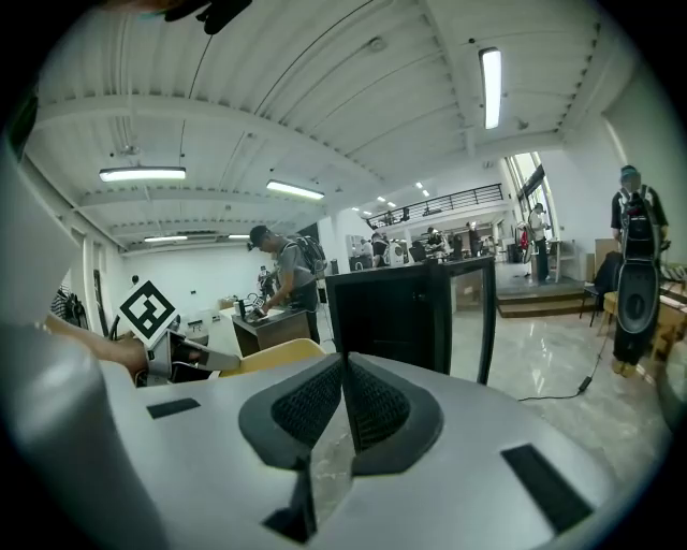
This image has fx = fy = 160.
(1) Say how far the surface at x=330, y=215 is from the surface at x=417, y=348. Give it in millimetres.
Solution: about 4294 mm
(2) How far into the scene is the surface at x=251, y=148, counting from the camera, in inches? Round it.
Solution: about 69 in
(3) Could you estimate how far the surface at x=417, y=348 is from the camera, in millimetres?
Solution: about 713 mm
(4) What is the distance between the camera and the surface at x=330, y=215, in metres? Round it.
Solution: about 4.42 m
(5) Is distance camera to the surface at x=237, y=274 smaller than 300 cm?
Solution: no
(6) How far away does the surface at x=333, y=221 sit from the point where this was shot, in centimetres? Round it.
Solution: about 441 cm
